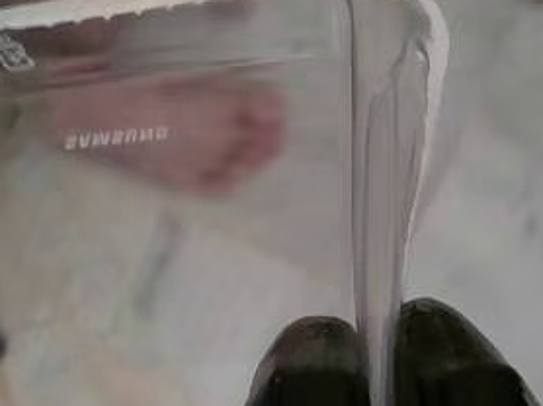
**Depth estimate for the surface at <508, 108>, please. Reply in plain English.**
Somewhere near 638 mm.

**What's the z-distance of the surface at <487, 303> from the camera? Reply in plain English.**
The surface at <487, 303> sits about 625 mm away.

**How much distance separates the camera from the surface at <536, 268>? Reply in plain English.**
Roughly 619 mm.

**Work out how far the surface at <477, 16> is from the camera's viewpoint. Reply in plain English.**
Around 649 mm.

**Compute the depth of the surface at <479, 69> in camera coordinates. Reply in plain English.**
Looks like 646 mm.

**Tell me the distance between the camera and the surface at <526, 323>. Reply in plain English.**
Roughly 616 mm.

